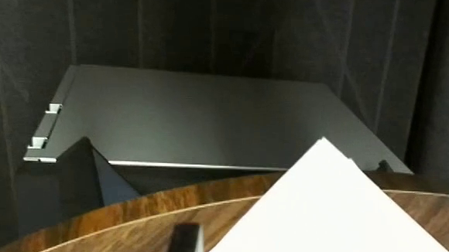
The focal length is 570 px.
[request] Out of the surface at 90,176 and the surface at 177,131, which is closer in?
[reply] The surface at 90,176
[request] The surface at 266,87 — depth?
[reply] 115.8 centimetres
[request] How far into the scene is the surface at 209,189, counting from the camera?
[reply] 29.0 centimetres
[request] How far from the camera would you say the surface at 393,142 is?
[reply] 134.8 centimetres
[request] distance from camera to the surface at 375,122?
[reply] 132.6 centimetres
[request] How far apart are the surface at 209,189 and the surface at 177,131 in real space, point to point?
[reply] 60.6 centimetres
